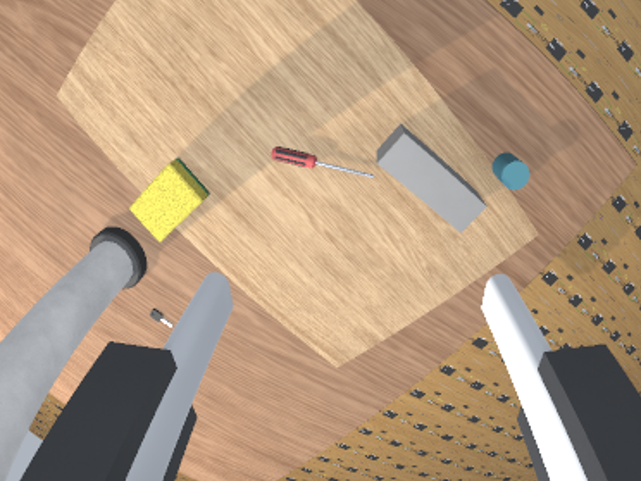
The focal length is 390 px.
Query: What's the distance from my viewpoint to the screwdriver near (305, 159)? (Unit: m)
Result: Looks like 0.393 meters.
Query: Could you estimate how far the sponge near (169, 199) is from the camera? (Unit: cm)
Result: It's roughly 42.1 centimeters from the lens.
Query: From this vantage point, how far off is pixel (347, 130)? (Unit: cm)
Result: 38.8 centimeters.
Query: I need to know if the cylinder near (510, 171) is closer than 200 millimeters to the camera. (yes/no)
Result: no
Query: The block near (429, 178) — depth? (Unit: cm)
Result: The depth is 35.1 centimeters.
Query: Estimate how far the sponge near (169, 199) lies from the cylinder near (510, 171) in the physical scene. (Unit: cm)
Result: About 37.4 centimeters, straight-line.
